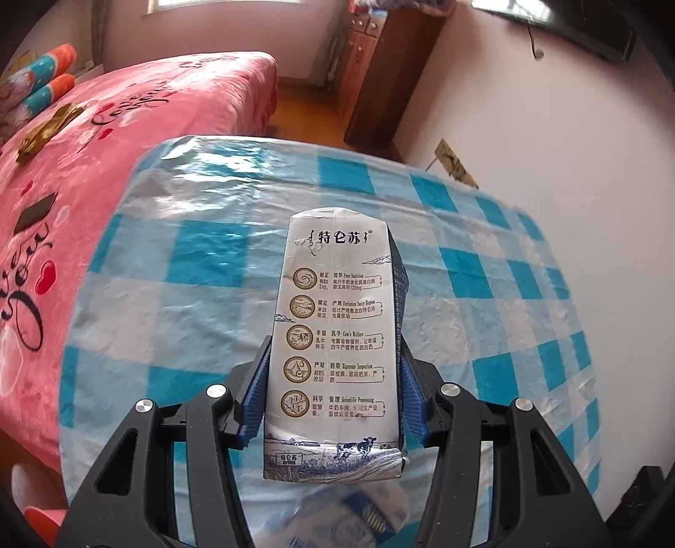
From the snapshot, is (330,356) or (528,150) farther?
(528,150)

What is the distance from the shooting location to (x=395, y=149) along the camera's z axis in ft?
4.673

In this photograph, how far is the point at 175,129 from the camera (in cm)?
39.6

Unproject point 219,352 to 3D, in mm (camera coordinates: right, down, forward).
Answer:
(-67, 45, 137)

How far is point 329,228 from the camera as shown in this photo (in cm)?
13.2

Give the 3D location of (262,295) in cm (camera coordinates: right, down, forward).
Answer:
(-4.7, 1.3, 16.4)

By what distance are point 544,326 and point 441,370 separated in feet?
0.602

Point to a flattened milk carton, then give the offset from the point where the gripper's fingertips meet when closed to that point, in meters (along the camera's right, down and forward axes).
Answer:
[338,337], offset (0.002, -0.009, -0.027)

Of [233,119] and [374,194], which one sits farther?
[233,119]

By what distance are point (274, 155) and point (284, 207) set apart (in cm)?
8.1

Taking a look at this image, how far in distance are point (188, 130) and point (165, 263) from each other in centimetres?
42.6

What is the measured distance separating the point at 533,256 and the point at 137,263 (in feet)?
1.510

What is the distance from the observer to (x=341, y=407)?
0.088 m

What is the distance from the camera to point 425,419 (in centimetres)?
6.7

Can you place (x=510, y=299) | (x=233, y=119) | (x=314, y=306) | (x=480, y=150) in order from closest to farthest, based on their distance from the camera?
1. (x=314, y=306)
2. (x=510, y=299)
3. (x=233, y=119)
4. (x=480, y=150)

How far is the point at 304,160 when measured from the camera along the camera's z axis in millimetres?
253

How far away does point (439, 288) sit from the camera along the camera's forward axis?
0.210 metres

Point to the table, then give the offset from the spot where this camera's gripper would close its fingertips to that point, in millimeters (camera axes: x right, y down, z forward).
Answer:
(177,294), offset (-101, -22, 15)

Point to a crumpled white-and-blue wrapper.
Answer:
(355,519)

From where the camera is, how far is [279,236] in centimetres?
19.3
